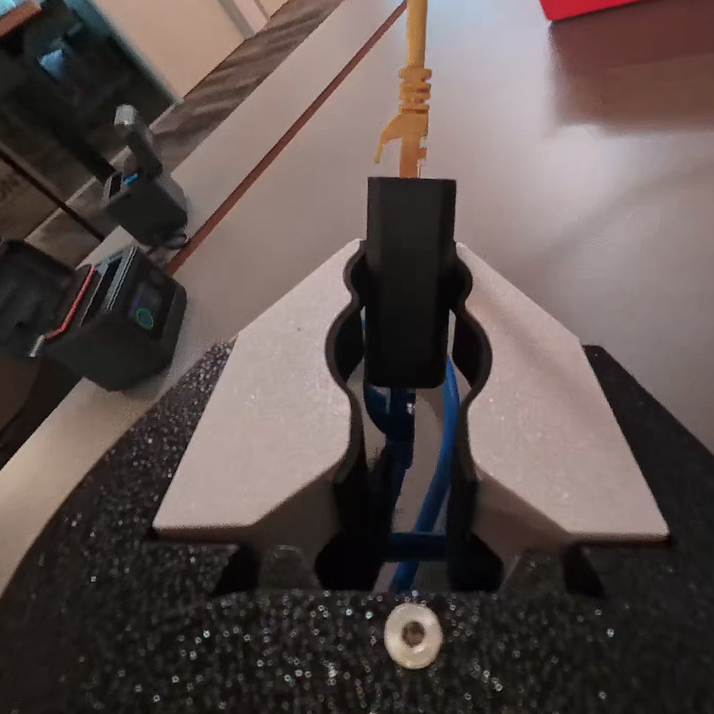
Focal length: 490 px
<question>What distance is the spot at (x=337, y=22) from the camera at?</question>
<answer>588 mm, roughly.</answer>
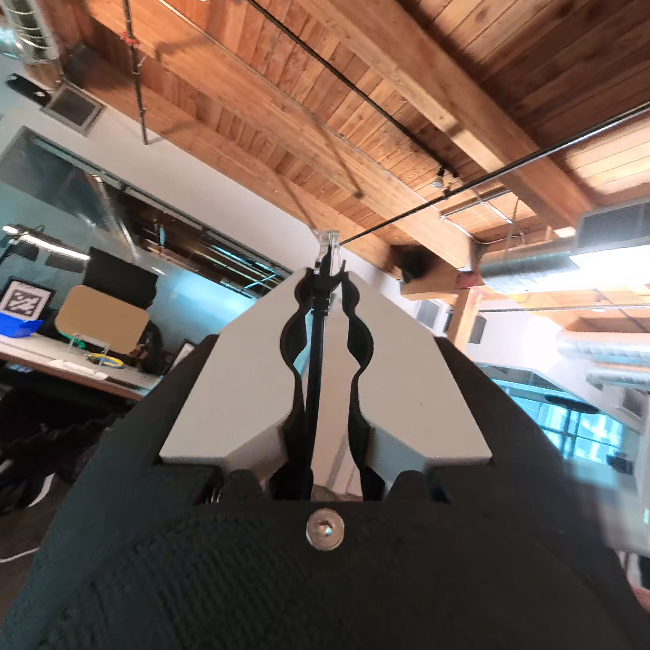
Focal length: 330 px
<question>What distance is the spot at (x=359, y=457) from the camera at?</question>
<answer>81 mm, roughly.</answer>
